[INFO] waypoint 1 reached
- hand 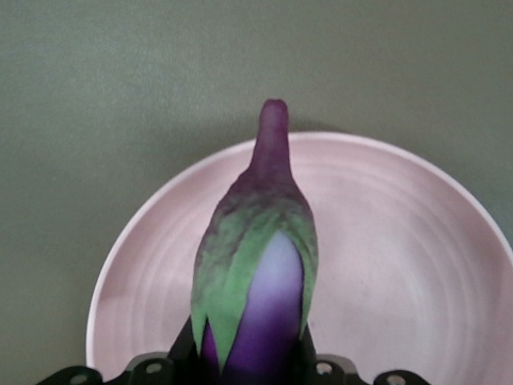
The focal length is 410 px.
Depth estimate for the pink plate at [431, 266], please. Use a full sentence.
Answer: Looking through the camera, the pink plate at [431, 266] is about 18.8 centimeters away.
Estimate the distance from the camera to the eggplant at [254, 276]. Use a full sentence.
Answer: From the viewpoint of this photo, the eggplant at [254, 276] is 10.1 centimeters away.
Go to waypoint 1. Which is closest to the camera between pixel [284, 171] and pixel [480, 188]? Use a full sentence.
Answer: Of the two, pixel [284, 171] and pixel [480, 188], the one nearest the camera is pixel [284, 171].
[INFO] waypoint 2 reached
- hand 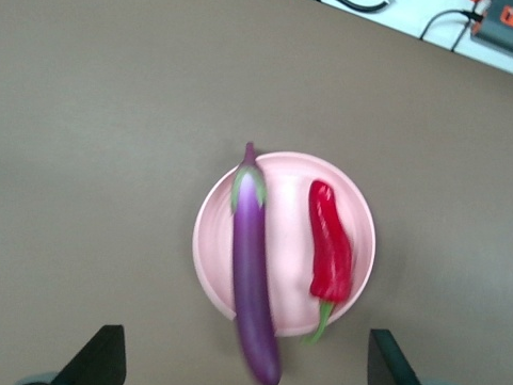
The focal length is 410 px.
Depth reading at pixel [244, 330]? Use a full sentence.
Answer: The z-distance from the camera to pixel [244, 330] is 41.5 centimeters.
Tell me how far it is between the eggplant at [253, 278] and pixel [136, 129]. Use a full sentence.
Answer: Taking depth into account, the eggplant at [253, 278] and pixel [136, 129] are 22.3 centimeters apart.
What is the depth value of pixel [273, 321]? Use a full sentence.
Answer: The depth of pixel [273, 321] is 46.1 centimeters.
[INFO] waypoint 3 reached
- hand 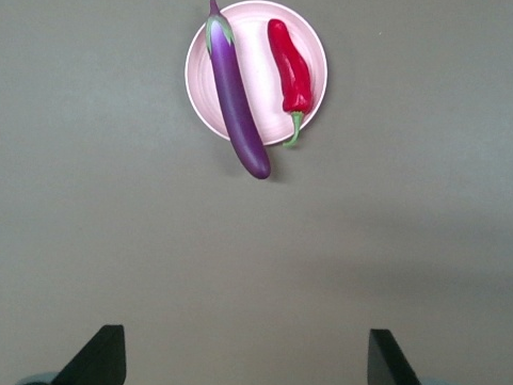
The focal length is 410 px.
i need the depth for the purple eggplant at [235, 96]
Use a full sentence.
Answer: The distance between the lens and the purple eggplant at [235, 96] is 55.2 centimeters.
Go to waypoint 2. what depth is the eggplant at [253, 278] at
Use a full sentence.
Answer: The eggplant at [253, 278] lies at roughly 42.0 centimeters from the camera.
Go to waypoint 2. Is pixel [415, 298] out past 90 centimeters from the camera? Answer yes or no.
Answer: no
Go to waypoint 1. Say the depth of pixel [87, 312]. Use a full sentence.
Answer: Pixel [87, 312] lies at roughly 21.0 centimeters from the camera.
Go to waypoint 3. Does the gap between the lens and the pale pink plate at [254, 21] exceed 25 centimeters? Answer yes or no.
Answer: yes
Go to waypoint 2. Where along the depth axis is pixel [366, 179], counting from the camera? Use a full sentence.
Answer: The distance between the lens and pixel [366, 179] is 47.6 centimeters.
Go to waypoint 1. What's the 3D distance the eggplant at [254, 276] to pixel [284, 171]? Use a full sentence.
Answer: The eggplant at [254, 276] and pixel [284, 171] sit about 3.3 centimeters from each other.
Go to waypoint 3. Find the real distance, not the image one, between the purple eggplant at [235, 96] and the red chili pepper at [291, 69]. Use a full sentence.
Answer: The actual distance between the purple eggplant at [235, 96] and the red chili pepper at [291, 69] is close to 8.4 centimeters.
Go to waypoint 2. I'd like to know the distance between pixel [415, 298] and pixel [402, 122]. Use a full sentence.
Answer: A string stretched from pixel [415, 298] to pixel [402, 122] would measure 20.6 centimeters.
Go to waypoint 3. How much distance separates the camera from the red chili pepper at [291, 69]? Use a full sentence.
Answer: By my estimate, the red chili pepper at [291, 69] is 55.8 centimeters from the camera.
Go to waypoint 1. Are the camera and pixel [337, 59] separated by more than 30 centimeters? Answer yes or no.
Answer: no
